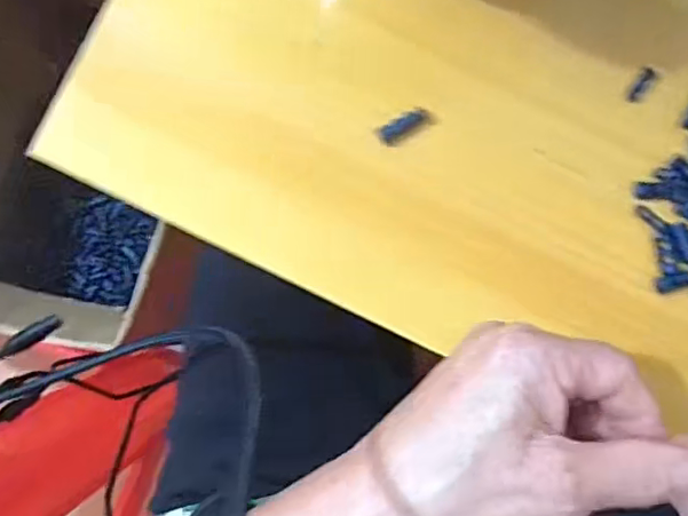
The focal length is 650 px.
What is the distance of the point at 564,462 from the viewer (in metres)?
0.210

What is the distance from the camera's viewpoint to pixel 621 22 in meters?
0.317

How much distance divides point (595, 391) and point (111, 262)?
646mm

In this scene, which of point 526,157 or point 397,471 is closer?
point 397,471

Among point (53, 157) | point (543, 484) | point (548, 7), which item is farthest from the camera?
point (548, 7)

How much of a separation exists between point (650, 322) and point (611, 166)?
76 mm

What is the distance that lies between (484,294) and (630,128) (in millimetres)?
104

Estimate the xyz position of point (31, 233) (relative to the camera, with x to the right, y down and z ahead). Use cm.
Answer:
(-34.4, -2.6, 71.9)

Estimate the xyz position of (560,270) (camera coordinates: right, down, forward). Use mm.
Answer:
(101, 6, 306)

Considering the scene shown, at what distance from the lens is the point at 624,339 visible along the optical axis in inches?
12.17

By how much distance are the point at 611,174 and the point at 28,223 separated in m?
0.623

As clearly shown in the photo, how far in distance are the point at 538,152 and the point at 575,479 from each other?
15.4cm

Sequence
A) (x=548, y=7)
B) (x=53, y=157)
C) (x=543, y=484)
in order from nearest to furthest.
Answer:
(x=543, y=484)
(x=53, y=157)
(x=548, y=7)

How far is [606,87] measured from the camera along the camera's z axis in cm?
31.1

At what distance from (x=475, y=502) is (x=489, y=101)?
0.187m

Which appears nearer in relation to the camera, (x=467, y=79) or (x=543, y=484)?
(x=543, y=484)

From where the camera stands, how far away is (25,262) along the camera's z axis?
71.8 centimetres

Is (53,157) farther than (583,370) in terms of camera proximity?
Yes

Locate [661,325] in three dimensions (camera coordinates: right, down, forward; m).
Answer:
(0.149, 0.032, 0.307)

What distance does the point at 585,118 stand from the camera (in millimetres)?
308

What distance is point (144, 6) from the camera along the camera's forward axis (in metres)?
0.303

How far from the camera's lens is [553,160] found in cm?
30.4

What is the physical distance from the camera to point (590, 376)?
0.752ft
